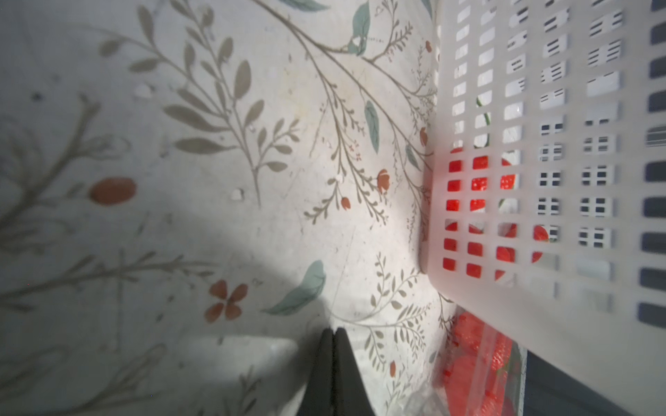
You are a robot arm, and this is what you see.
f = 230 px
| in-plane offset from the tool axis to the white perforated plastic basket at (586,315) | Right 4 inches, then up 1 inch. |
